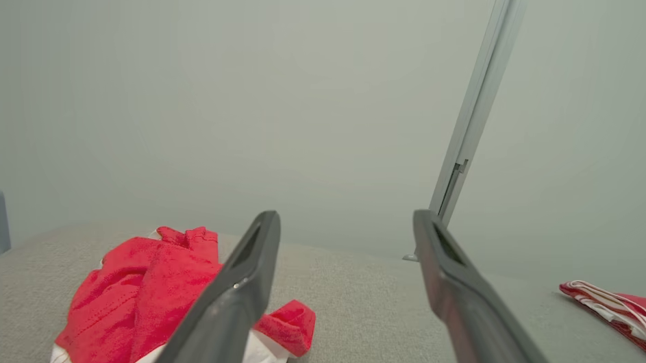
The real-world distance between point (118, 52) and the crumpled red garment @ (133, 298) is approximately 56.5 centimetres.
Of the crumpled red garment @ (133, 298) and point (451, 281), the lower depth value goes to point (451, 281).
The table @ (359, 346) is at a depth of 31.5 centimetres.
The table @ (359, 346) lies at a distance from point (497, 77) of about 65.7 centimetres.
A string stretched from point (518, 176) to point (21, 26) would measure 107.2 centimetres.
The distance between the lens and point (518, 176) is 78.1 centimetres.
